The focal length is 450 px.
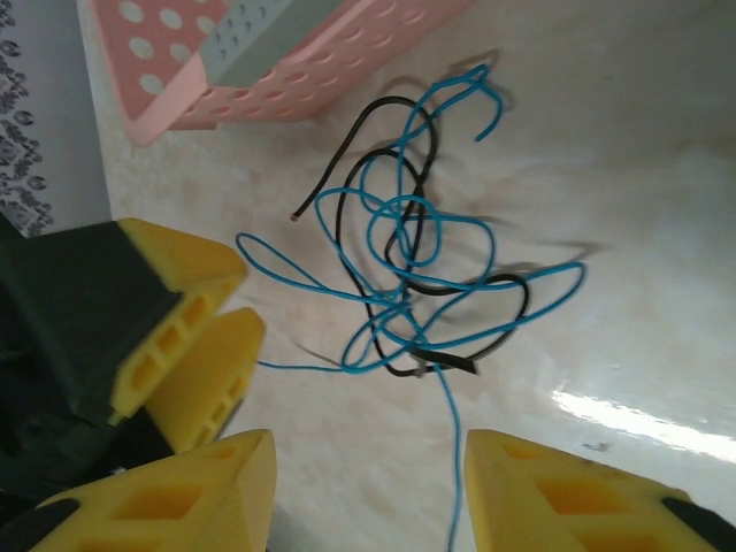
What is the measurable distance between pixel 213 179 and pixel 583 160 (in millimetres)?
226

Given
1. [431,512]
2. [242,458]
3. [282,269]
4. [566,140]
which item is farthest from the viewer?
[282,269]

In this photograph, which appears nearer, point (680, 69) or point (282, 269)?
point (680, 69)

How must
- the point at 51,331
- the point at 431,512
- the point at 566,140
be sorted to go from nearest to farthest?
the point at 51,331 < the point at 566,140 < the point at 431,512

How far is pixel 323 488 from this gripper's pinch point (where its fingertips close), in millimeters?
205

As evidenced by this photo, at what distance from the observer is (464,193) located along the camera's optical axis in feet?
0.564

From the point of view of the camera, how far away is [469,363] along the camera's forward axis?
184 mm

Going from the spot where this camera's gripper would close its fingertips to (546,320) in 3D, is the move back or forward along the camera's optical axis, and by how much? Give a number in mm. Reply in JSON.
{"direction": "forward", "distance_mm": 66}

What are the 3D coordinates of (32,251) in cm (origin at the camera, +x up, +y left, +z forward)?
(0.8, 9.3, 12.4)

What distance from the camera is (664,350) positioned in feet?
0.447

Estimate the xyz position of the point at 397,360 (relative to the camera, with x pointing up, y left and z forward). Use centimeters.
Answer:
(-3.7, -1.4, 21.2)

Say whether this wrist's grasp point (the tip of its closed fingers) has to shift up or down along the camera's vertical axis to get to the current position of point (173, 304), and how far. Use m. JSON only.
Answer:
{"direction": "up", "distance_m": 0.029}

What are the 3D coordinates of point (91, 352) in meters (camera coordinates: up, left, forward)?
(-0.018, 0.069, 0.111)

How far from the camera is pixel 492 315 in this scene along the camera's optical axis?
17.4 centimetres

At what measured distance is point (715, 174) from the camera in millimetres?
120

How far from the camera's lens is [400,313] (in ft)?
0.668

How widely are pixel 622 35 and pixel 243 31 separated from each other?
105 millimetres

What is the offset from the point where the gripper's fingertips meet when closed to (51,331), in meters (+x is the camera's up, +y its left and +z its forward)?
(0.023, 0.080, 0.019)

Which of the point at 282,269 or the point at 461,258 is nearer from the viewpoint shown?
the point at 461,258

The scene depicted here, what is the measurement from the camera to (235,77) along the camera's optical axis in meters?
0.126

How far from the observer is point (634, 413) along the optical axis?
146 millimetres

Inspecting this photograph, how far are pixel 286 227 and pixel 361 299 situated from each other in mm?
67

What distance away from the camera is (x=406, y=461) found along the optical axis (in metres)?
0.222

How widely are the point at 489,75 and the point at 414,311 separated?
98 millimetres

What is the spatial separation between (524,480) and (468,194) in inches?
4.75

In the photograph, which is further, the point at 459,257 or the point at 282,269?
the point at 282,269

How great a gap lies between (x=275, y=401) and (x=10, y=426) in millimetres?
189
